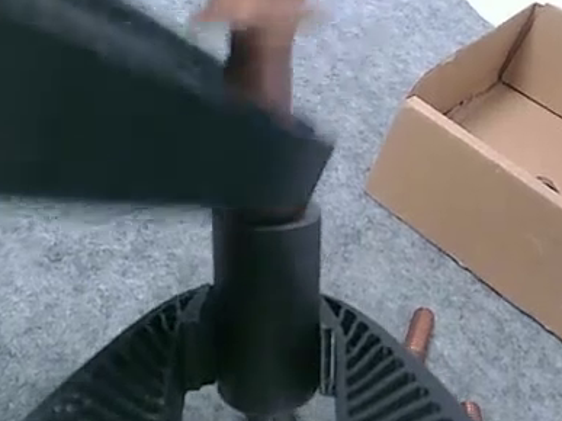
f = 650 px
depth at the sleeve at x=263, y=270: 0.108m
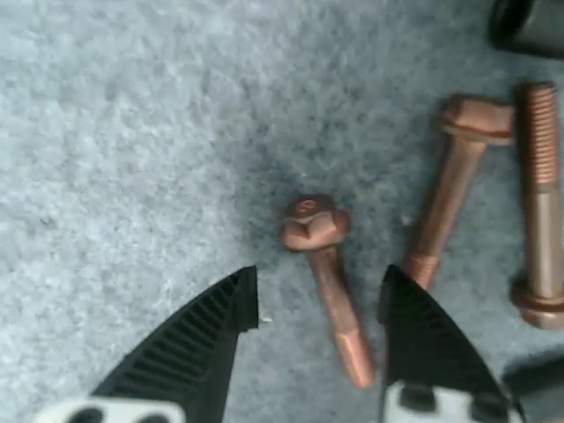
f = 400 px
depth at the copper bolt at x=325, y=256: 0.115m
